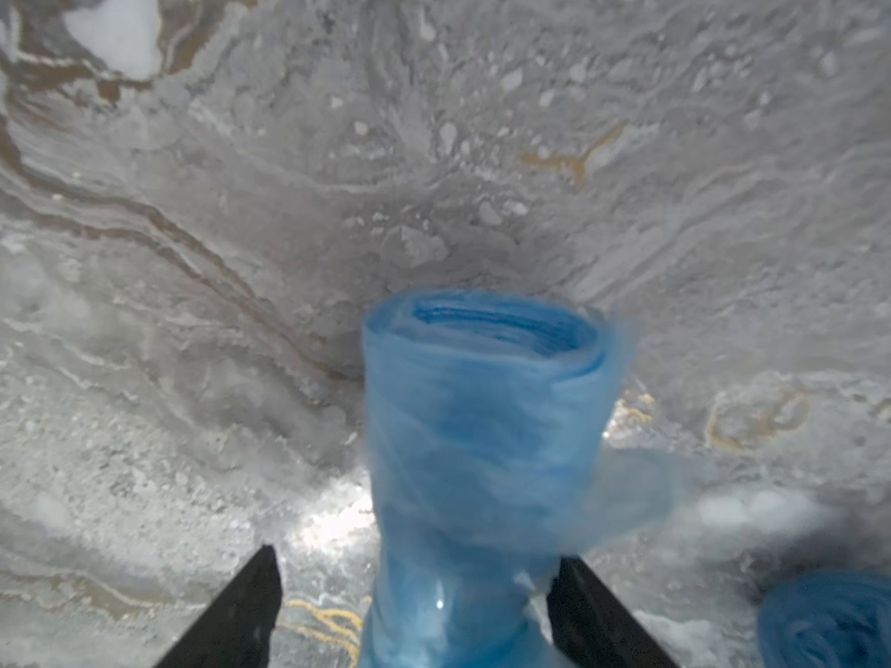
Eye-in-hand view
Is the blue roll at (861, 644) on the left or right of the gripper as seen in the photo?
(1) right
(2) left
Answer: 1
